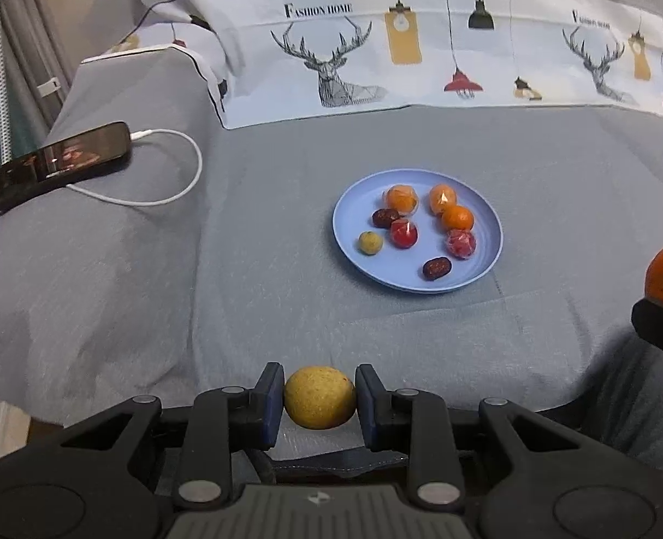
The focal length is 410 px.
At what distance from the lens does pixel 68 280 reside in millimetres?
265

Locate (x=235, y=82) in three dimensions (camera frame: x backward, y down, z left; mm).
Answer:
(-671, -341, 174)

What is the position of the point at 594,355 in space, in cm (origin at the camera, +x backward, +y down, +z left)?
(-36.0, 9.0, -28.0)

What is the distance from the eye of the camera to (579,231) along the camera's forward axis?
0.465 meters

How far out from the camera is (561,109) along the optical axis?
65.3cm

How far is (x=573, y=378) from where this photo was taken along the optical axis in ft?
1.150

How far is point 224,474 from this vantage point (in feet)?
0.211

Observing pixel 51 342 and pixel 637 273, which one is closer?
pixel 51 342

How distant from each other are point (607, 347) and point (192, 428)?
0.438 meters

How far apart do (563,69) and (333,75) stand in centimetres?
50.4

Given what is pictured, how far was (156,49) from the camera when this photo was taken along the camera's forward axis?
501 millimetres

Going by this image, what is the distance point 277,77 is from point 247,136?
0.153 meters

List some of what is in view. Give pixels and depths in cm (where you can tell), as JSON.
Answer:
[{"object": "black phone", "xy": [58, 163], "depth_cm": 32.4}, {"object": "white cable", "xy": [199, 160]}, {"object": "blue plate", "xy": [484, 259], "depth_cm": 43.3}, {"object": "small yellow fruit", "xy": [318, 397], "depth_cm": 12.7}]

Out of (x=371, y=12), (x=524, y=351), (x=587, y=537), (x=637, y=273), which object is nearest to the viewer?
(x=587, y=537)

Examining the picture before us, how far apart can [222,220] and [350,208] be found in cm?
16.5

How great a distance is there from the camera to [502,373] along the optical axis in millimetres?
361

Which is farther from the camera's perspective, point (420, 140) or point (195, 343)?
point (420, 140)

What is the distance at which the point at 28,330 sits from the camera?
0.751 ft
